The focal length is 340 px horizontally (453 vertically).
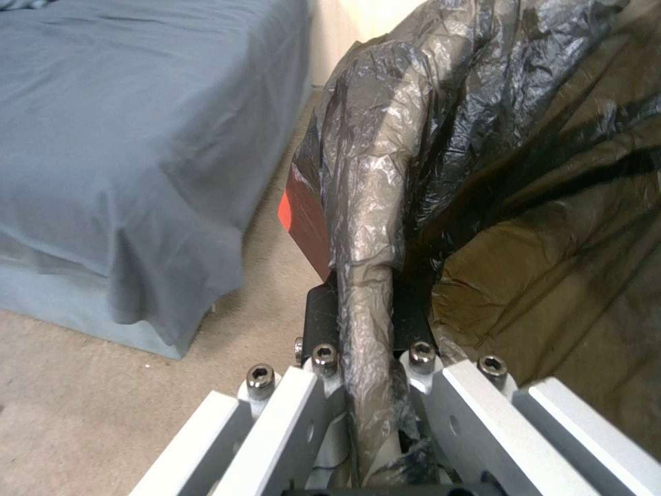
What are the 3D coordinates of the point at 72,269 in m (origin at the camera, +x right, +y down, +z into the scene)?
(-0.325, 0.016, 0.423)

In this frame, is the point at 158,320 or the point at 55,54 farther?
the point at 55,54

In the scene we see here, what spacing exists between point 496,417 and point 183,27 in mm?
668

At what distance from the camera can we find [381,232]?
0.11m

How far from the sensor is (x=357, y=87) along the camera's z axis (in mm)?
132

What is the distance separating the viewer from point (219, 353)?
578 millimetres

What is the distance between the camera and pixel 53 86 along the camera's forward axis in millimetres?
482

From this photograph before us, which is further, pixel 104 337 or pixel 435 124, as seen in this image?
pixel 104 337

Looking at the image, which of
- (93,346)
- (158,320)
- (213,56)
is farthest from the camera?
(93,346)

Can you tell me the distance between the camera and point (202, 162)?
1.465 feet

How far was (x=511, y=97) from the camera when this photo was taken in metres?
0.13

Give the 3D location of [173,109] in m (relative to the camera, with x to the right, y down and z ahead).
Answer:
(-0.202, -0.137, 0.432)

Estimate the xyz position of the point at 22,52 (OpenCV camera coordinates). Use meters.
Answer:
(-0.512, -0.248, 0.559)

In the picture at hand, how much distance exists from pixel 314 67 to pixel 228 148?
2.016 feet

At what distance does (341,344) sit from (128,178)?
1.154 ft

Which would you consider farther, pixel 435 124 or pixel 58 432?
pixel 58 432

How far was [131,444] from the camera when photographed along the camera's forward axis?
0.50 m

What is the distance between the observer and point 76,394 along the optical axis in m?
0.55

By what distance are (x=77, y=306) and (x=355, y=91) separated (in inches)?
23.33

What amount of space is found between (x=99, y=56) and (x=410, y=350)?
0.64 meters

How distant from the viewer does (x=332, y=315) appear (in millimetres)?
122

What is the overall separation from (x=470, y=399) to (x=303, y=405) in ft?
0.13

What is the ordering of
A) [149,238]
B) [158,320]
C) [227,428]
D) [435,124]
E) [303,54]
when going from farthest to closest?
[303,54] → [158,320] → [149,238] → [435,124] → [227,428]
